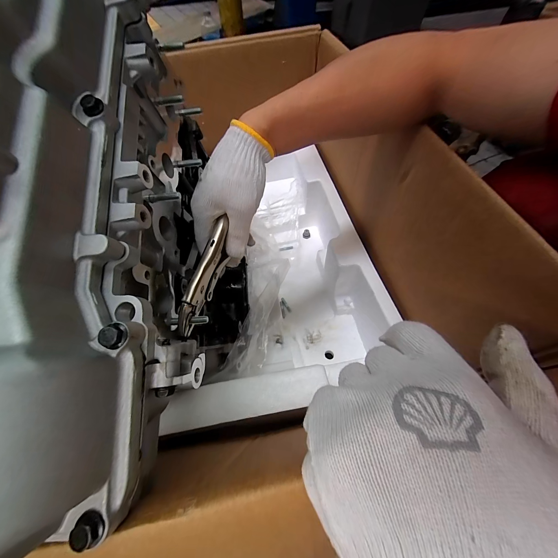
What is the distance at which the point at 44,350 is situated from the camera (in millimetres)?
100

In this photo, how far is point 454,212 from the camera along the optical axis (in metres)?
0.273

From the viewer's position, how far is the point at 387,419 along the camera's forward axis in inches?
4.21

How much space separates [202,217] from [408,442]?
26.7 centimetres

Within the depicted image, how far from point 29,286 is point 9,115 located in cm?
8.5

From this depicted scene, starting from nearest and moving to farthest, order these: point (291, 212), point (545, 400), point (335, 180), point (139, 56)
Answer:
point (545, 400) → point (139, 56) → point (335, 180) → point (291, 212)

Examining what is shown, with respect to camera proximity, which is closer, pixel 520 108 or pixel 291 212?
pixel 520 108

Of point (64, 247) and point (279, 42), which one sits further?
point (279, 42)

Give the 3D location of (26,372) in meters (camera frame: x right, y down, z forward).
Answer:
(-0.095, 0.036, 0.091)

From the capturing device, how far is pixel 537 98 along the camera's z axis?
20.4 cm

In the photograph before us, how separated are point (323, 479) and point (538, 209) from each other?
0.977 feet

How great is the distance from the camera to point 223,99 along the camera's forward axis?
62.9 centimetres

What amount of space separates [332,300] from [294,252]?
0.652 ft

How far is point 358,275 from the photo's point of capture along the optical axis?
19.62 inches

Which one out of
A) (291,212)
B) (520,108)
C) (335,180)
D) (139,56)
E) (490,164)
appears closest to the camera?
(139,56)

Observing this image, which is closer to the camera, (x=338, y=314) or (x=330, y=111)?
(x=330, y=111)

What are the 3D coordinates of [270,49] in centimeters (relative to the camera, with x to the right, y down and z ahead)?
(-2.0, -54.1, 56.6)

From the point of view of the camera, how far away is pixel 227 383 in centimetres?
36.7

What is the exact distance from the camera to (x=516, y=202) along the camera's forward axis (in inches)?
9.46

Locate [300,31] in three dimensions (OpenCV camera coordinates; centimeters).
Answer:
(4.8, -55.6, 53.9)

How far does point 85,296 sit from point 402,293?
41.6 cm

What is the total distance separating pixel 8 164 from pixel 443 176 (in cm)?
37.2

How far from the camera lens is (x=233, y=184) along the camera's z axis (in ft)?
0.847
